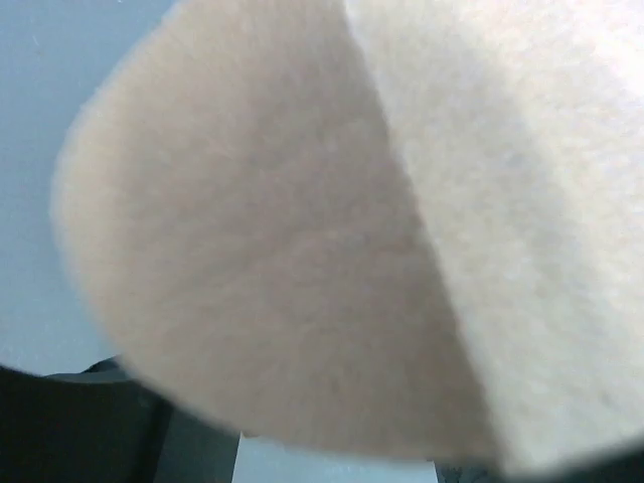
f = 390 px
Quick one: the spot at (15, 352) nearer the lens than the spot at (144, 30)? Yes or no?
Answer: Yes.
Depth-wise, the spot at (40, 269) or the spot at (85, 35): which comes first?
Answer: The spot at (40, 269).
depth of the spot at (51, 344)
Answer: 7.8 inches.
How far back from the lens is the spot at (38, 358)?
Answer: 7.7 inches.
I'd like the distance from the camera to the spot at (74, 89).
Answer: 9.1 inches.
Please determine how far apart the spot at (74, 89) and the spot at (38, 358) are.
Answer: 6.1 inches.
